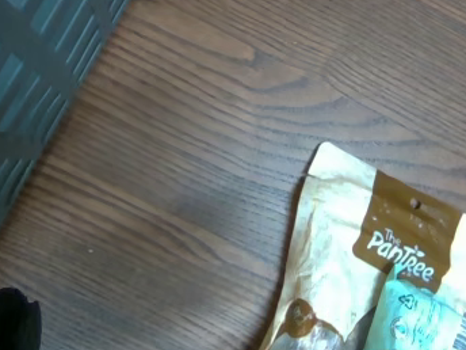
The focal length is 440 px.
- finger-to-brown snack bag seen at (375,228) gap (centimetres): 20
